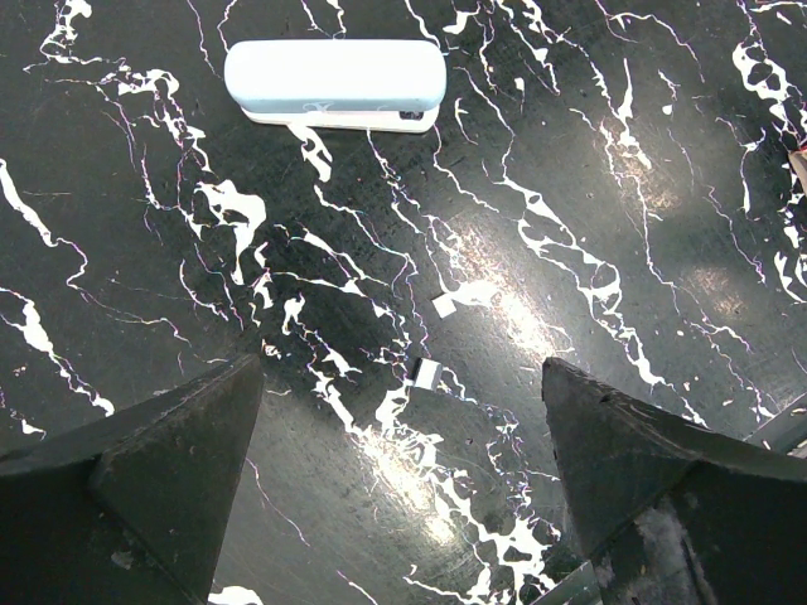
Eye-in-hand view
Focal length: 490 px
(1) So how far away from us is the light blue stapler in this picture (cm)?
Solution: 22.4 cm
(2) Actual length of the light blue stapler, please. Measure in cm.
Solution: 10.3 cm
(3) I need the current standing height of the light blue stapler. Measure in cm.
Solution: 5.2 cm
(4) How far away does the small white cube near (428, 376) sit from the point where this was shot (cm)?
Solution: 28.2 cm
